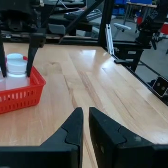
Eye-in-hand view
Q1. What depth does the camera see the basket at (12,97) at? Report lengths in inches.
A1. I'd say 10.3 inches.

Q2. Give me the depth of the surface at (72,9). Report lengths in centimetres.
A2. Close to 107.1 centimetres.

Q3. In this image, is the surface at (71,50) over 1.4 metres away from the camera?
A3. no

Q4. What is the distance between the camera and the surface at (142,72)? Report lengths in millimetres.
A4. Its depth is about 2532 millimetres.

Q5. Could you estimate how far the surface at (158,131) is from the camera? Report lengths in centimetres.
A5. Approximately 31.5 centimetres.

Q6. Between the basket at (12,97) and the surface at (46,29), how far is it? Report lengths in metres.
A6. Close to 0.140 metres.

